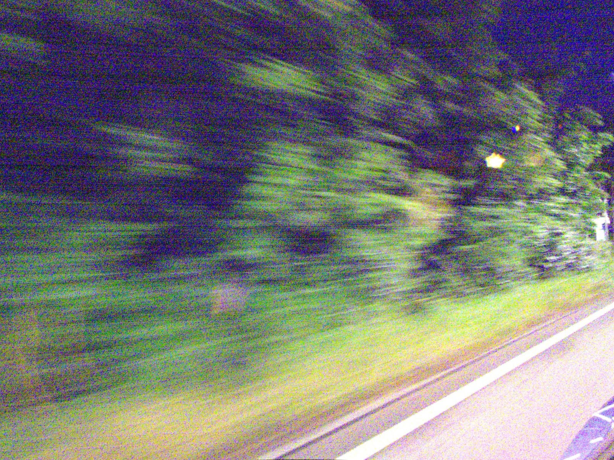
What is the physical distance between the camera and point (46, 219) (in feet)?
12.8

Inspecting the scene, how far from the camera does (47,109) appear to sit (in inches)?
195

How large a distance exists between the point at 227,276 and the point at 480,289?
4.59 meters

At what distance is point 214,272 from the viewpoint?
483 cm

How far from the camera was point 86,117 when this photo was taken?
5.18 m

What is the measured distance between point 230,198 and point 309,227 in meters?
1.20

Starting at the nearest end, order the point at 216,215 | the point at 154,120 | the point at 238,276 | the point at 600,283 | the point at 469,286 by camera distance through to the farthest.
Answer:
the point at 154,120 → the point at 238,276 → the point at 216,215 → the point at 469,286 → the point at 600,283

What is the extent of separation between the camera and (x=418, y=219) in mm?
7040

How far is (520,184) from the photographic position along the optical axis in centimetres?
1008

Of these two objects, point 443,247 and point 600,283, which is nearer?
point 443,247

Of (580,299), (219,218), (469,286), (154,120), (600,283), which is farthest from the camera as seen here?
(600,283)

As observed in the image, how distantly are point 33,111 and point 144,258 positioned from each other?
9.36 ft

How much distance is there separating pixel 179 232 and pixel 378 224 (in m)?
3.43

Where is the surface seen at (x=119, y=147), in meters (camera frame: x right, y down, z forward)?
(-2.06, -0.87, 4.13)

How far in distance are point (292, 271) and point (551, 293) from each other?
5336 mm

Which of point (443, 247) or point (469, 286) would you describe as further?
point (443, 247)

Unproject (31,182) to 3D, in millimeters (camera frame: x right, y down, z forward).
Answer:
(-3035, -505, 4141)

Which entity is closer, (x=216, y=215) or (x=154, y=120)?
(x=154, y=120)

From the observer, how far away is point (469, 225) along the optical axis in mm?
7985

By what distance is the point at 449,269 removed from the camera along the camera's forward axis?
676cm

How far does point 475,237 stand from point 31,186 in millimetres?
7468

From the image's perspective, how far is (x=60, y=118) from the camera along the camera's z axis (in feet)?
15.7

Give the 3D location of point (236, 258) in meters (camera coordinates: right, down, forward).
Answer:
(-0.85, 0.33, 4.58)
